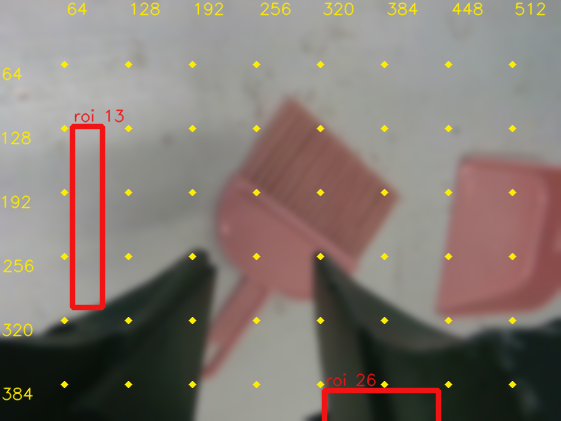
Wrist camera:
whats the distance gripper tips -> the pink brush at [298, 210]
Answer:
roughly 127 millimetres
